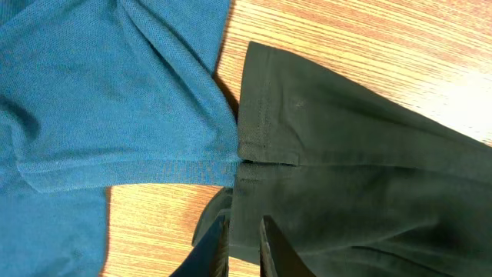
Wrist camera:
If the picture stays fixed, which way must the frame move to put the black garment at column 367, row 180 in the centre, left or right?
right

If someone accidentally deleted half the image and the part of the bright blue soft T-shirt at column 117, row 118 survived, which half went, left or right?
right

